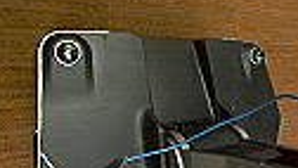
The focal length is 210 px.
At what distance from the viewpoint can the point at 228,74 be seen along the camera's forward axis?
60.2 centimetres

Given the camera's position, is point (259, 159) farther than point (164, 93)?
No

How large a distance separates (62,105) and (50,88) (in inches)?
1.58

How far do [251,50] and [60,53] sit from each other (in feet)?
1.772

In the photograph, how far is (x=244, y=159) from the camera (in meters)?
0.287

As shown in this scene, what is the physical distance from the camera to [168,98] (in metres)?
0.548

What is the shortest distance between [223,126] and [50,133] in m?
0.354

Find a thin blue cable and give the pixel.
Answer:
(223,124)

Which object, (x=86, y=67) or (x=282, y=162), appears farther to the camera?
(x=86, y=67)

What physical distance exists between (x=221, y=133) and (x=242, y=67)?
26.9 cm

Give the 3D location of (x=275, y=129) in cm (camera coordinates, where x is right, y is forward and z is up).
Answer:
(37.6, 63.0, -13.3)

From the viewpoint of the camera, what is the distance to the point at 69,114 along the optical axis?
1.426 feet

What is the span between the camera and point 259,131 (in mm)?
599

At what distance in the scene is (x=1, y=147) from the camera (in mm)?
619

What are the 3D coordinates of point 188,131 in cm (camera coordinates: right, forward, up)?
(8.3, 45.5, -10.0)

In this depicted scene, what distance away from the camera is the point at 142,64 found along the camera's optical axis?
0.511m

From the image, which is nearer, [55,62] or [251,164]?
[251,164]

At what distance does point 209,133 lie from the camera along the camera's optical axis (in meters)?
0.438
